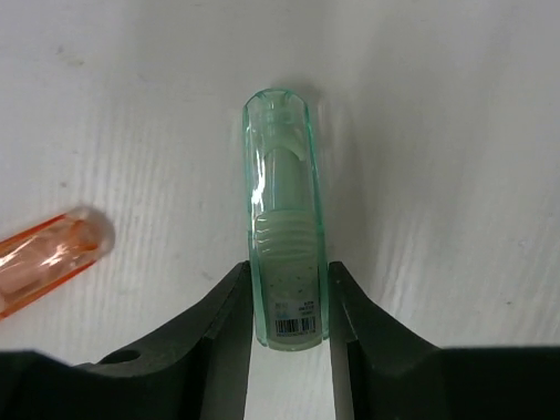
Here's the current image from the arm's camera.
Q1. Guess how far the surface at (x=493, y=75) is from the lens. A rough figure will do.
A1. 136 millimetres

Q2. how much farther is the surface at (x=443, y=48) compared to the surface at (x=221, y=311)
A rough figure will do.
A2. 35 millimetres

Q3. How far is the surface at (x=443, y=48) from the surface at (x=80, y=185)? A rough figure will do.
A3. 129 millimetres

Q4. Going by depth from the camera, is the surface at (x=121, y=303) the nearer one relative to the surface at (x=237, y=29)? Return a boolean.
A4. false

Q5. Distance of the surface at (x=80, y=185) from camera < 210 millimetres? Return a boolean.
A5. true

